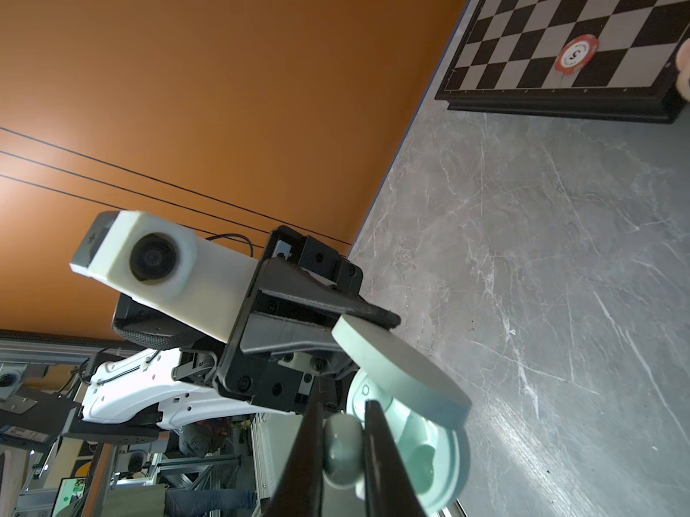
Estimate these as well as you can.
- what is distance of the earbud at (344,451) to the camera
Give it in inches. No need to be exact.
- Around 3 in.
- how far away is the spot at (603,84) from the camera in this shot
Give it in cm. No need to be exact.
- Around 29 cm.
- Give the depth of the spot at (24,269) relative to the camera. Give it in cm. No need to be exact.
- Around 55 cm.
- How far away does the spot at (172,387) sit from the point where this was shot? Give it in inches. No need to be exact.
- Around 12 in.
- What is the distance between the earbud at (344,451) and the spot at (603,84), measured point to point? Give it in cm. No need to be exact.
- Around 40 cm.
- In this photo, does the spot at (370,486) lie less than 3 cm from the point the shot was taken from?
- No.
